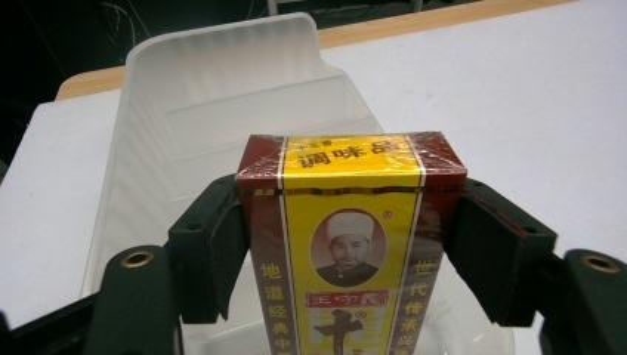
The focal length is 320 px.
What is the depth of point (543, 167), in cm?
24.6
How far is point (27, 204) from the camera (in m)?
0.240
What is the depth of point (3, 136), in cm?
102.7
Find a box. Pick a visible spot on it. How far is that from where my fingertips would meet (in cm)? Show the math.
Where the fingertips would meet: at (341, 199), depth ≈ 11.4 cm
Box: at (349, 197), depth ≈ 8.0 cm
Forward = object depth - fingertip depth = 8.0 - 11.4 = -3.4 cm
Right of the fingertips ≈ -0.1 cm
Down from the fingertips ≈ -0.3 cm
Total distance = sqrt(forward^2 + right^2 + down^2) = sqrt((-3.4)^2 + (-0.1)^2 + (-0.3)^2) = 3.4 cm
